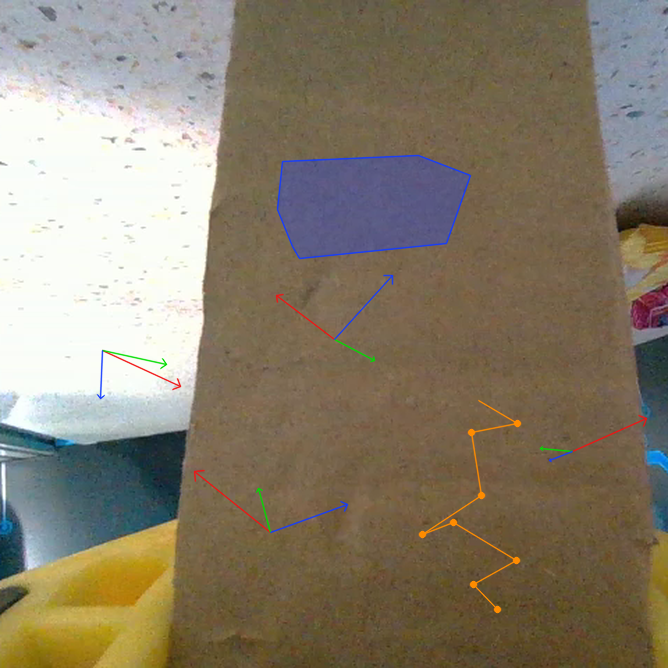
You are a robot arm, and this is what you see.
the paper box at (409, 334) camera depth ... 2.4 inches.
